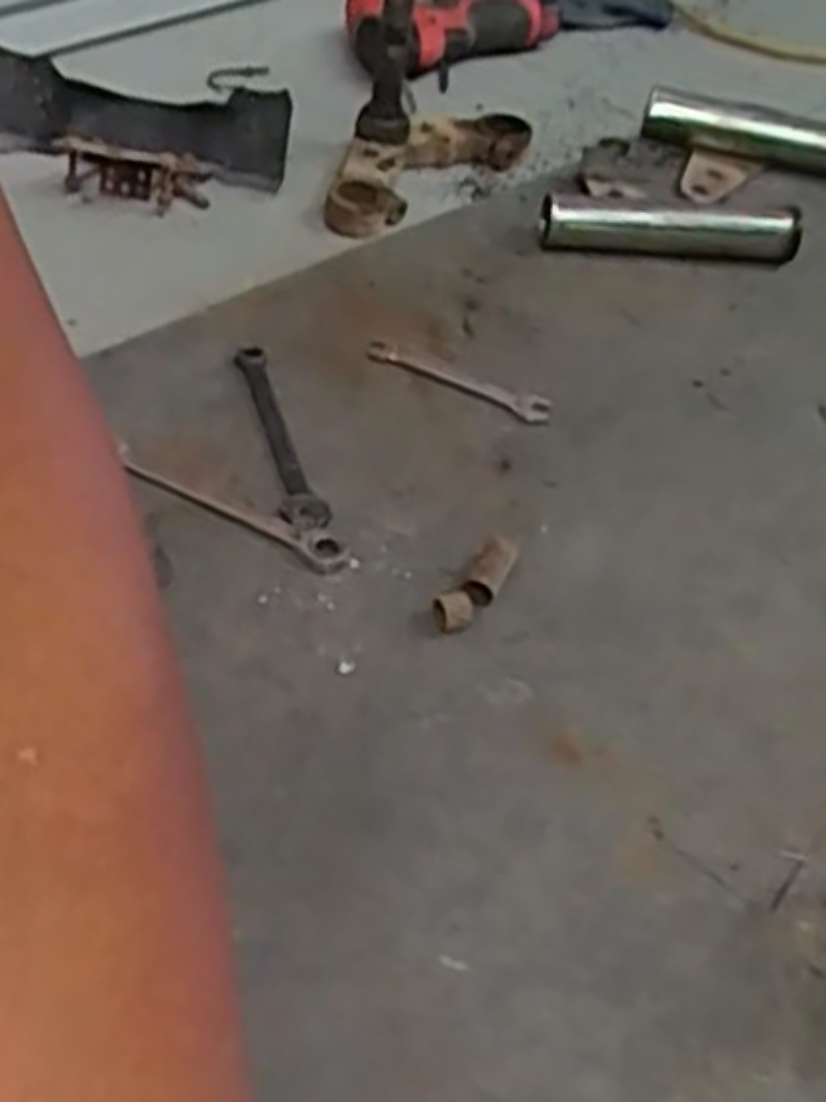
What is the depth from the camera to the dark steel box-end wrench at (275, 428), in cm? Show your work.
Edges: (237, 350), (312, 529)
True size across the view ≈ 11.1 cm
Size in pixels = sqrt((312 - 237)^2 + (529 - 350)^2) = 194 px
Focal length ≈ 1250 px
Depth = focal length * true size / size in pixels = 1250 * 11.1 / 194 = 71.5 cm
